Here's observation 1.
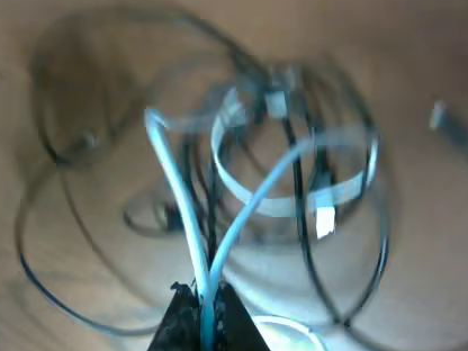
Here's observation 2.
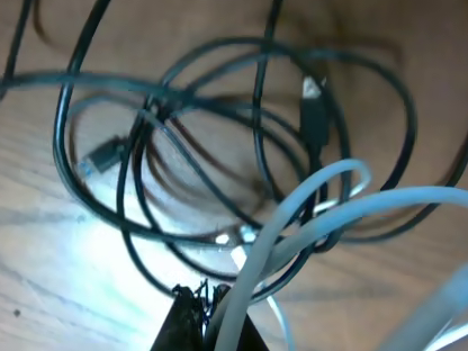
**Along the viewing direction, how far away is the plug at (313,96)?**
22.5 centimetres.

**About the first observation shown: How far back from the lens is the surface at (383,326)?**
26.3 centimetres.

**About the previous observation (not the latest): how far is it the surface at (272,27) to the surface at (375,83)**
9.3 centimetres.

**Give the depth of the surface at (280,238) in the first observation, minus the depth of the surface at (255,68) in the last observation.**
6.6 centimetres.

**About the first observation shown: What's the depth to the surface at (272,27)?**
30.5 centimetres.

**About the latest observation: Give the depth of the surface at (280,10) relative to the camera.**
21.5 centimetres.

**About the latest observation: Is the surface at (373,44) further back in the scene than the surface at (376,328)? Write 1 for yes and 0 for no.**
0

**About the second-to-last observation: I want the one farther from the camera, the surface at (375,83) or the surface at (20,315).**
The surface at (20,315).

